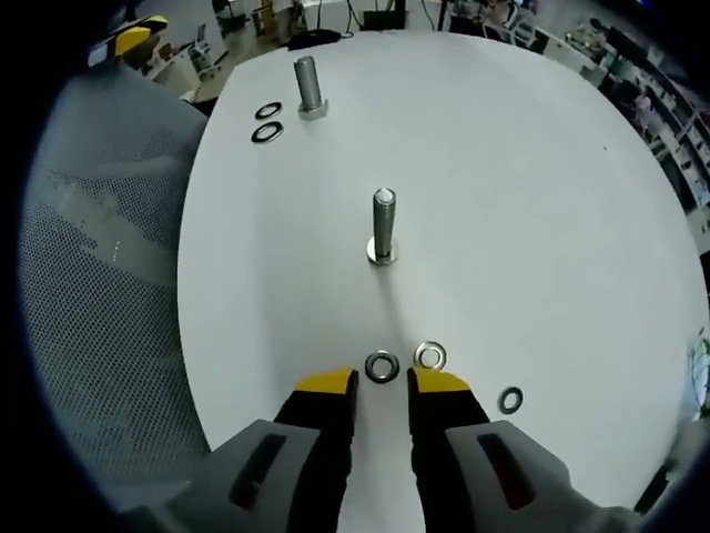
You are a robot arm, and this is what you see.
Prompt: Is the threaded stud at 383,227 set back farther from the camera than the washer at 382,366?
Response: no

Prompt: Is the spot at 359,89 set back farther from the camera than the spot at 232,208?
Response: yes

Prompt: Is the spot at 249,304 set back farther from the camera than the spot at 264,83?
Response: no

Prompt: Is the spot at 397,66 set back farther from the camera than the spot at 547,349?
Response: yes

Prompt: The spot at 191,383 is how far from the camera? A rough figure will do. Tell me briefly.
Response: About 0.12 metres.

